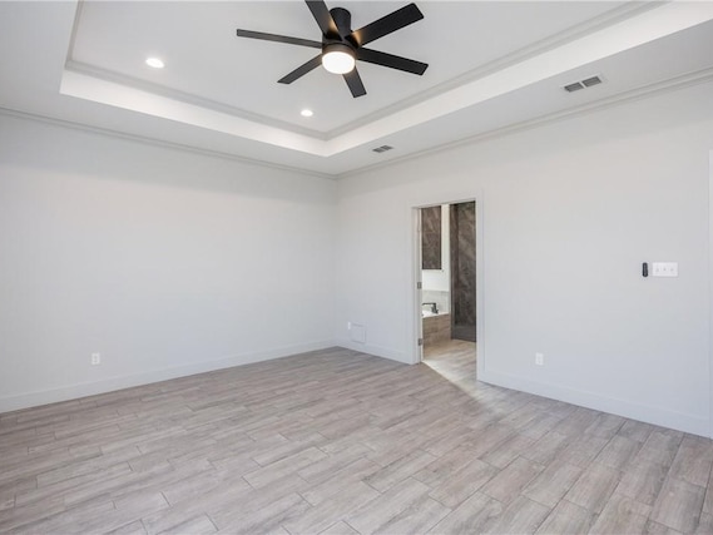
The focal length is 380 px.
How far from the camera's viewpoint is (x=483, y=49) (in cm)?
296

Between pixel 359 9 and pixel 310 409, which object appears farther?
pixel 310 409

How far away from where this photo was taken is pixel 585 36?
8.85ft

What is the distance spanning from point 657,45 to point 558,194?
4.64ft

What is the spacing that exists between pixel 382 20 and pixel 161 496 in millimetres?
3137

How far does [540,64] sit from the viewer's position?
2.94 m

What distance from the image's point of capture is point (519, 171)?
395cm

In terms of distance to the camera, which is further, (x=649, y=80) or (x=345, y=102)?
(x=345, y=102)

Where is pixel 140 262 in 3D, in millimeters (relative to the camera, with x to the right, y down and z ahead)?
(-2463, -58, 4407)

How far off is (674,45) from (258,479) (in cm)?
399

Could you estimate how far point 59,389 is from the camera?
12.8 feet

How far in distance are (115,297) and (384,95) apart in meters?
3.60

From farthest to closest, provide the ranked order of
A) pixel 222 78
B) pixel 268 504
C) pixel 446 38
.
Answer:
pixel 222 78, pixel 446 38, pixel 268 504

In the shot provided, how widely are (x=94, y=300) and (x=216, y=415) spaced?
190cm

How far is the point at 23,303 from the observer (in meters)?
3.74

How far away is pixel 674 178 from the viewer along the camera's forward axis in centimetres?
298

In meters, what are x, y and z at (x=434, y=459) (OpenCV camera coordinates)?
(0.55, 1.35, 2.65)

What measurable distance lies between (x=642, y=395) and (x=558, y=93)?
2685 millimetres

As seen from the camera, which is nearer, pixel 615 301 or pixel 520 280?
pixel 615 301

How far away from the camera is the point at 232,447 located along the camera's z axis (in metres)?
2.90

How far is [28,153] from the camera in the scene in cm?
377

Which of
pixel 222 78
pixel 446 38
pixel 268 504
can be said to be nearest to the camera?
pixel 268 504

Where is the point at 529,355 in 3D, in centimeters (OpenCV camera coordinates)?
(182, 92, 390)
